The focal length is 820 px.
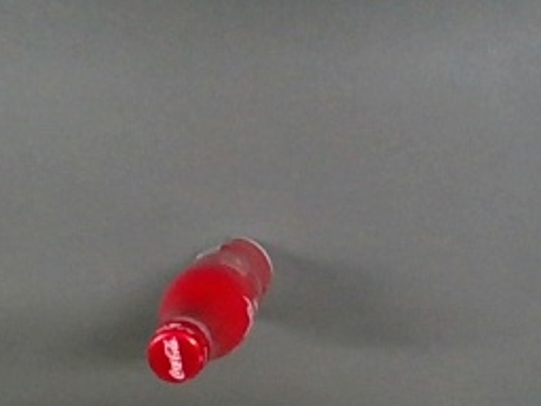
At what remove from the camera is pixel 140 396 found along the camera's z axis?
56.7 cm

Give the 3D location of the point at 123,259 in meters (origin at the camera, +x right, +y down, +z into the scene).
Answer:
(-0.099, 0.039, 0.557)

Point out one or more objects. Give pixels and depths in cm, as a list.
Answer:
- bottle (210, 307): 42.8 cm

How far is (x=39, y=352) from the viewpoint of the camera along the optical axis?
22.39 inches

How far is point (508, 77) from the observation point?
0.524 metres

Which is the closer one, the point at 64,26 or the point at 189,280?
the point at 189,280

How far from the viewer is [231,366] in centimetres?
56.0

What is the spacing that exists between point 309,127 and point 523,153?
140mm

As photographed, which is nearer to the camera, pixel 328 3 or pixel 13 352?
pixel 328 3

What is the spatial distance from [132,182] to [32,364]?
14.8 cm

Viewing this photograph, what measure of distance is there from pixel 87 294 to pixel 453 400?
26.2 cm

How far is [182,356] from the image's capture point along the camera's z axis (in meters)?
0.397

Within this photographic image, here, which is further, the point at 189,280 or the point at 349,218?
the point at 349,218

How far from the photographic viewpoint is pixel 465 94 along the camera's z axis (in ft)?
1.730

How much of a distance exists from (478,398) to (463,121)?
0.189 meters

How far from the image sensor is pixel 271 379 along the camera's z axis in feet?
1.832

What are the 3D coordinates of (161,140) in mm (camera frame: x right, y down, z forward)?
(-71, -41, 546)

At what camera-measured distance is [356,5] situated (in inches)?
20.74
